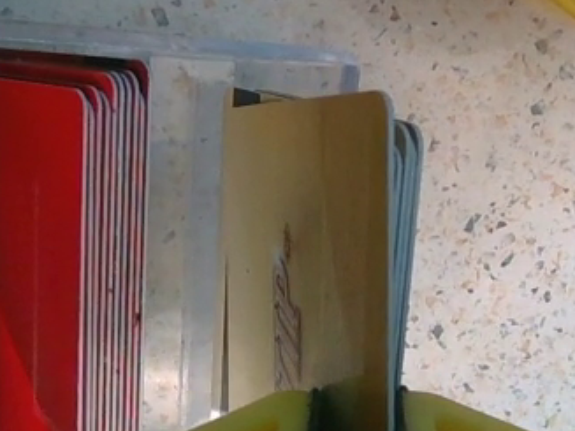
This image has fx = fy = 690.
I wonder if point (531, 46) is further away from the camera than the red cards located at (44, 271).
Yes
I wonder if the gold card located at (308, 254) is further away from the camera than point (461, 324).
No
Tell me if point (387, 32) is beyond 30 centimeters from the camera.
No
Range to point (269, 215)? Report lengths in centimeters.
11
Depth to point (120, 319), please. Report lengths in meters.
0.11
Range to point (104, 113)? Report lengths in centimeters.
10
